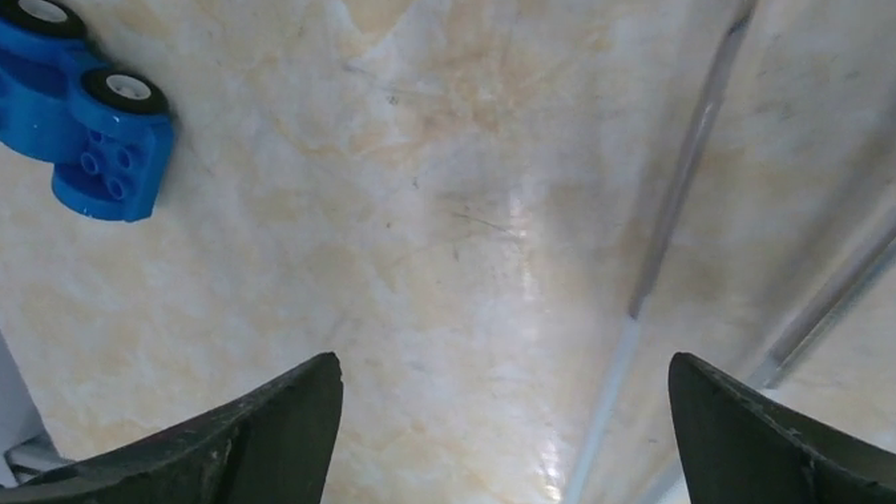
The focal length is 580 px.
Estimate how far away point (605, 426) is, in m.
0.217
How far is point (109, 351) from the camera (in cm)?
32.5
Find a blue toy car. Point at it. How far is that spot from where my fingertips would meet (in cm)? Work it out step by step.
Where the fingertips would meet: pixel (505, 366), depth ≈ 14.9 cm
Blue toy car: pixel (68, 109), depth ≈ 22.4 cm
Ahead = object depth − fingertip depth = 22.4 − 14.9 = 7.5 cm
Right of the fingertips ≈ -17.5 cm
Down from the fingertips ≈ -9.0 cm
Total distance = √(ahead² + right² + down²) = √(7.5² + (-17.5)² + (-9.0)²) = 21.1 cm
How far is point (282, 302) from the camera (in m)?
0.258
